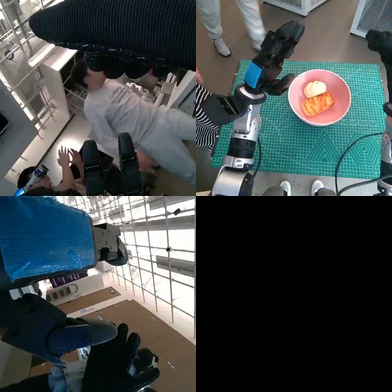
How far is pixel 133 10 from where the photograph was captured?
61mm

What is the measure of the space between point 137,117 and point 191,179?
1.598ft

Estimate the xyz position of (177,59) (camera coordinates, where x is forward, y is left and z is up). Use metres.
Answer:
(0.060, -0.028, 0.013)

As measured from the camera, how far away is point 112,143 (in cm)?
93.0

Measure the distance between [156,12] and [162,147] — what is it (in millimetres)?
990

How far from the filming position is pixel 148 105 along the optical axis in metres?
1.015

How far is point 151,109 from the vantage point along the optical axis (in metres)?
1.003

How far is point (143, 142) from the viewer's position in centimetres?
95.9

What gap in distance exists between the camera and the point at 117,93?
1012mm

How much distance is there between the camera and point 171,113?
100.4 centimetres

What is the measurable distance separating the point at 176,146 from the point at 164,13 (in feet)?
3.348

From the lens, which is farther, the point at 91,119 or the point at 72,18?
the point at 91,119

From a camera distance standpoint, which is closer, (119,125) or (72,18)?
(72,18)

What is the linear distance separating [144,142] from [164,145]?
0.348ft

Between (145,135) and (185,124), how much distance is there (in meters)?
0.229

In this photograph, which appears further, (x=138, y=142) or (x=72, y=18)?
(x=138, y=142)

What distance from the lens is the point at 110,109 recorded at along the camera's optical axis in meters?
0.959

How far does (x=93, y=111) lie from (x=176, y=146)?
0.486 metres

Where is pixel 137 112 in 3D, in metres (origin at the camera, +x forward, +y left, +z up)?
(0.952, -0.212, -0.079)

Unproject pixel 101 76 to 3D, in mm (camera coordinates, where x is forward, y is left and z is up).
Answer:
(934, -18, 111)

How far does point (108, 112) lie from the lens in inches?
37.80
